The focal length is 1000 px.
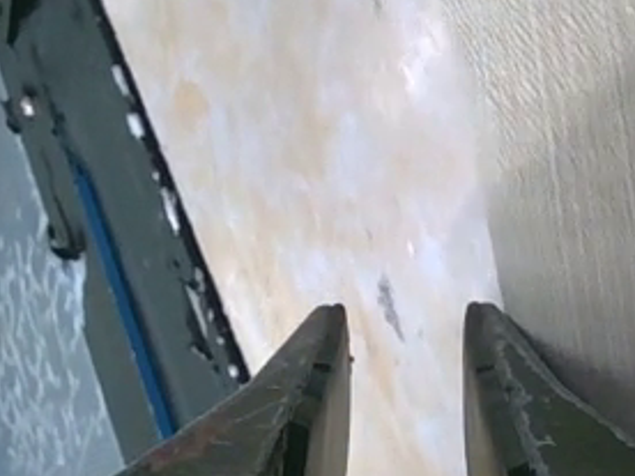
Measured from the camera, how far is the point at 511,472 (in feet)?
0.308

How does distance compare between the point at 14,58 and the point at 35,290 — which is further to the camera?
the point at 35,290

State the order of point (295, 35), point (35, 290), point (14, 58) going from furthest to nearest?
1. point (35, 290)
2. point (14, 58)
3. point (295, 35)

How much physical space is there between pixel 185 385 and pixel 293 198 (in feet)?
0.352

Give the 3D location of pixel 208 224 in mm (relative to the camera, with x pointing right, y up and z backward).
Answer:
(-28, 4, -267)

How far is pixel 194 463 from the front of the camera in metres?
0.089

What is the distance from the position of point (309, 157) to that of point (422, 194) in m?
0.043

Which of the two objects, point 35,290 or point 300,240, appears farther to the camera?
point 35,290

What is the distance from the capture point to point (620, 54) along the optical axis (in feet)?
0.381

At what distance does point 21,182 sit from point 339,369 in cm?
33.9

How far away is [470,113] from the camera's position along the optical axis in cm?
14.4

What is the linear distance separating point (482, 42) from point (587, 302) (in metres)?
0.040

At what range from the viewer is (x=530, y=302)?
0.461 feet

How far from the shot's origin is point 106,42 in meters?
0.316

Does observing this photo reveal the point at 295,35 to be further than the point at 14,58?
No

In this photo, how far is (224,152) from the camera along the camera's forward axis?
0.815ft

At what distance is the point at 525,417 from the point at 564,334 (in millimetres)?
39

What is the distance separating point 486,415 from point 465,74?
5.1 cm

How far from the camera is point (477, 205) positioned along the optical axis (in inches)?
6.13

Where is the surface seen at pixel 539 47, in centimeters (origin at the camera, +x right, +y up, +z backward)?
(3.0, 2.5, -12.8)

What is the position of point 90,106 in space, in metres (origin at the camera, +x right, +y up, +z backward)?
(-0.074, 0.044, -0.340)

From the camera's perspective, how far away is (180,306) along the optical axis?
0.972 ft

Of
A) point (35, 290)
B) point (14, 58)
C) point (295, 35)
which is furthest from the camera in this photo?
point (35, 290)
